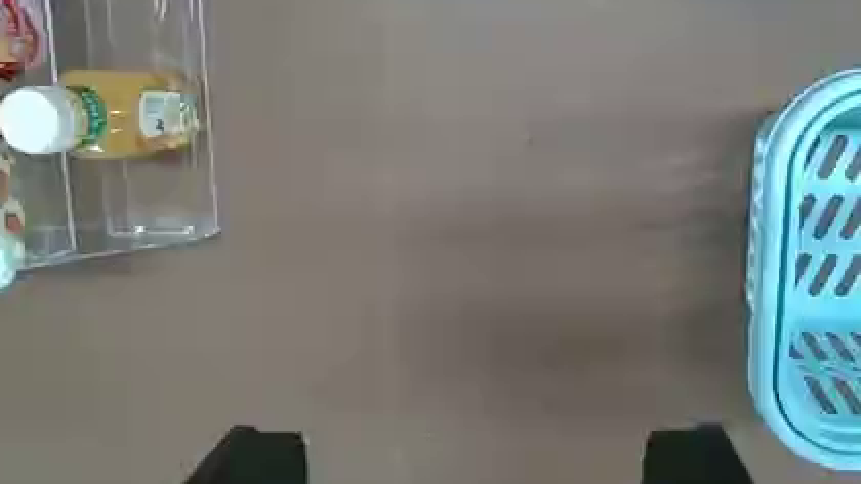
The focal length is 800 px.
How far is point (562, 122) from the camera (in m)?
0.616
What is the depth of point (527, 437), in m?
0.662
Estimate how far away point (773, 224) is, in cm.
44.2
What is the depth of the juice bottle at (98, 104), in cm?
54.9
